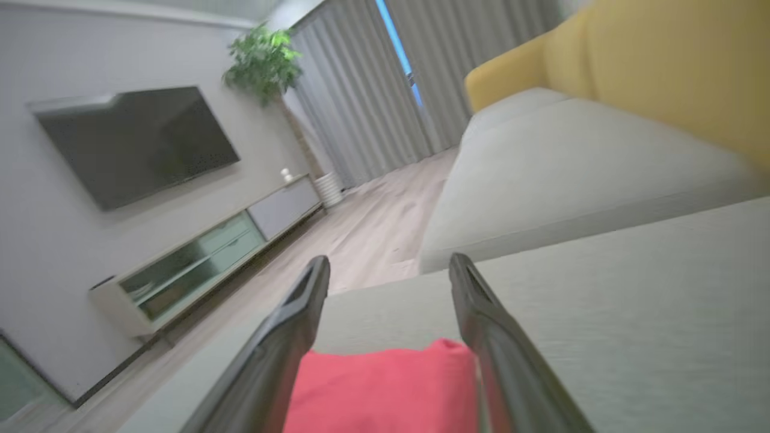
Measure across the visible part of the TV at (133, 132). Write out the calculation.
Real size ≈ 72.8 cm
Edges: (118, 93), (156, 191)
Apparent size = √((156 - 118)² + (191 - 93)²) = 105 px
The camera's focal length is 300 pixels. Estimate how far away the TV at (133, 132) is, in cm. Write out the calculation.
Distance from the camera = focal length · real size / apparent size = 300 · 72.8 / 105 = 208.0 cm
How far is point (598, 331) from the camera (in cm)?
22.1
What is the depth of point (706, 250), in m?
0.25
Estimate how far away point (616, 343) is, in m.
0.21
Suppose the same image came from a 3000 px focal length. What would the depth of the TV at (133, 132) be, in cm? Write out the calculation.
Distance from the camera = focal length · real size / apparent size = 3000 · 72.8 / 105 = 2080.0 cm
